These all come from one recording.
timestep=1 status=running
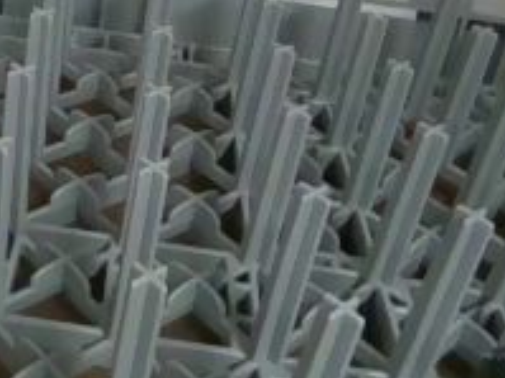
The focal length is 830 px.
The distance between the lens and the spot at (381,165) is 0.432 meters.
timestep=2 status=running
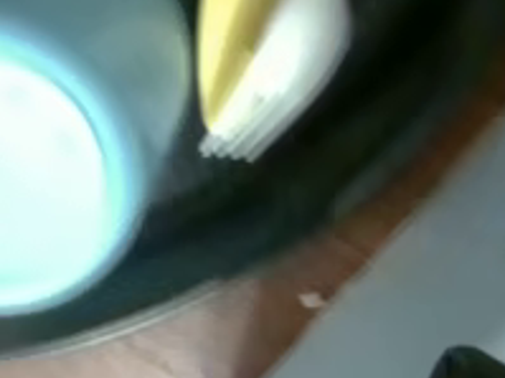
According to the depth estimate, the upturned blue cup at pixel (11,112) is 0.133 meters from the camera.
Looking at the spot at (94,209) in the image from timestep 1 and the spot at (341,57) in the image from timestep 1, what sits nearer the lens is the spot at (94,209) in the image from timestep 1.
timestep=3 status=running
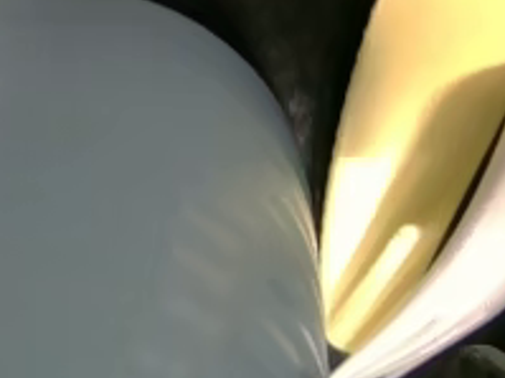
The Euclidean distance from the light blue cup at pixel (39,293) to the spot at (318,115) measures 0.060 meters.
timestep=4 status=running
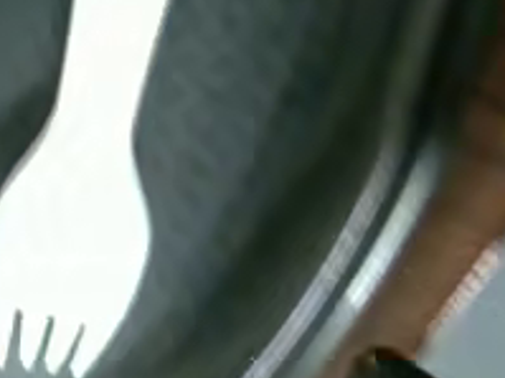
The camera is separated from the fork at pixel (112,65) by 0.132 meters.
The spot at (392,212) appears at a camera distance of 0.154 meters.
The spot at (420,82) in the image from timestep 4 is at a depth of 0.142 meters.
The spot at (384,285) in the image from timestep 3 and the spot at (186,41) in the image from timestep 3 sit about 0.047 meters from each other.
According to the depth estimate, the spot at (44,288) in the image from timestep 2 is 0.145 meters from the camera.
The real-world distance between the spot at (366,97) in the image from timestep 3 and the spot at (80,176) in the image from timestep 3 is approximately 0.046 meters.
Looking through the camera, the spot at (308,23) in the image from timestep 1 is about 0.519 meters away.
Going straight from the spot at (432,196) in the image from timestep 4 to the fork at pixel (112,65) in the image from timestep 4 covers 0.062 meters.
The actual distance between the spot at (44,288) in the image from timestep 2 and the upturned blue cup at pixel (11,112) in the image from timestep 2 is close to 0.033 meters.
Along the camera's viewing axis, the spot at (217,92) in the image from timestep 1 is 0.494 meters out.
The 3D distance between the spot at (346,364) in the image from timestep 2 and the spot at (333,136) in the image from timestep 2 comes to 0.059 meters.
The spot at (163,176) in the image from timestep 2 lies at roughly 0.231 meters from the camera.
